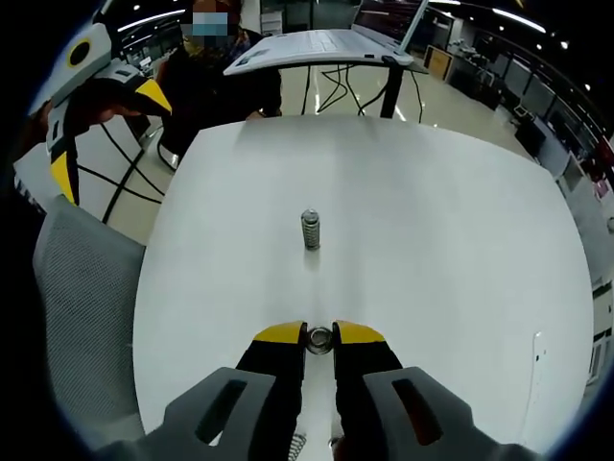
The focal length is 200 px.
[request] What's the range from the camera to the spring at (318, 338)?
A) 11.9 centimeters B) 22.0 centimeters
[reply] A
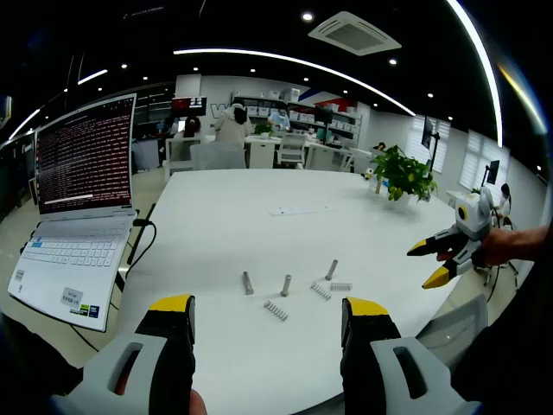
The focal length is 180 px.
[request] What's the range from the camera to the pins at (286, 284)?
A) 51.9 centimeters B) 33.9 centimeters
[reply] B
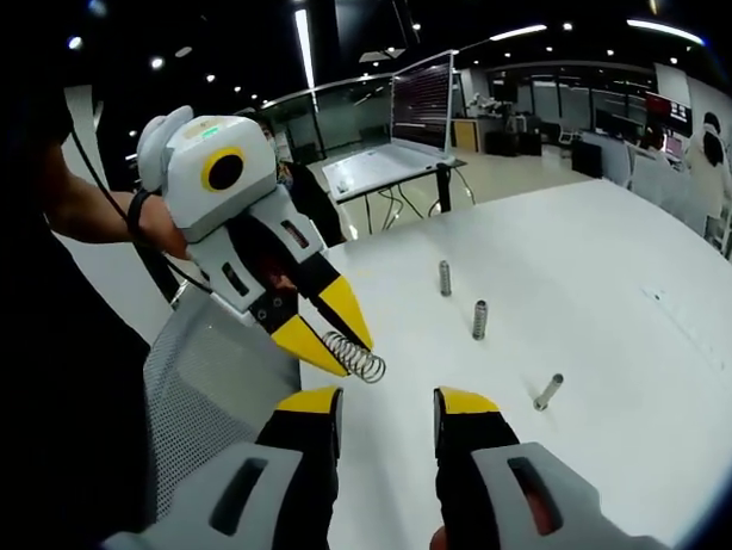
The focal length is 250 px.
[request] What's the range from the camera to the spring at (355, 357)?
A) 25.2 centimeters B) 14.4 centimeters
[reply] B
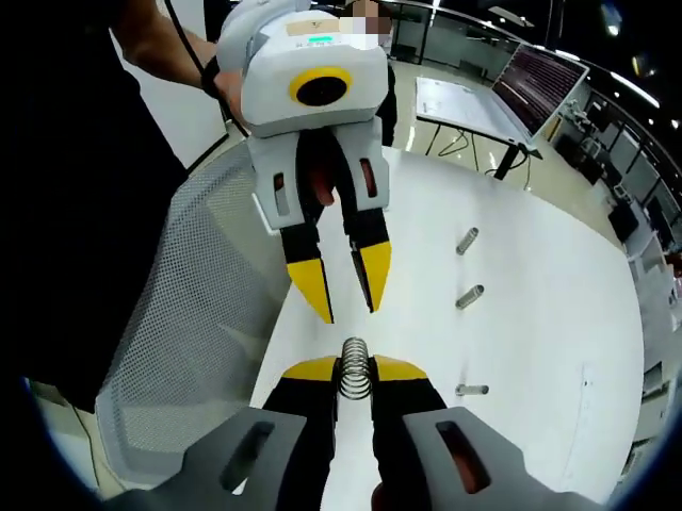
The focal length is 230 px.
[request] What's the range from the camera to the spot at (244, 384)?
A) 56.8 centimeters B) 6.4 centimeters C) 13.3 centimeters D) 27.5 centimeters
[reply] D
